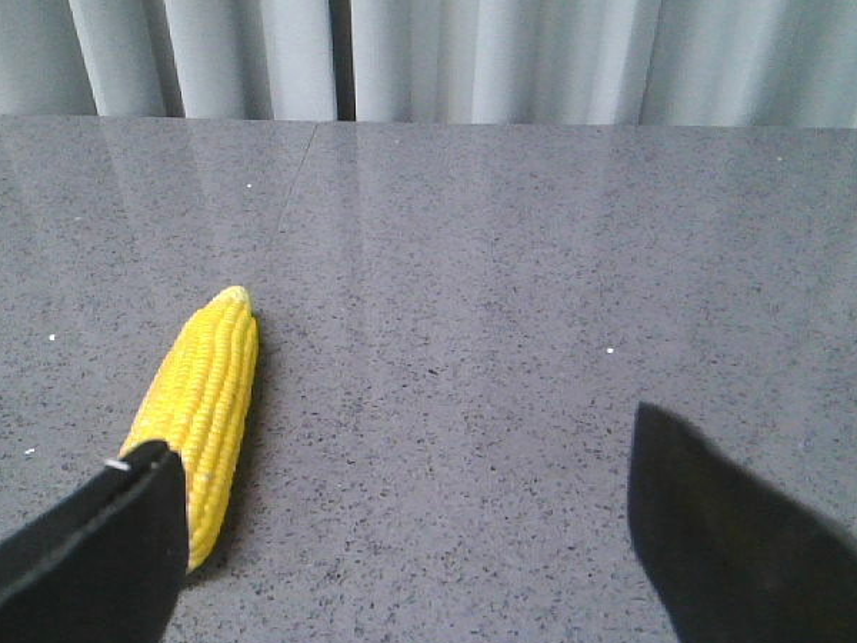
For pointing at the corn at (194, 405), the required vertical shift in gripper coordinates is down.
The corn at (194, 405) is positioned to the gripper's left.
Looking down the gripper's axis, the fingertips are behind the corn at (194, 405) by 18 centimetres.
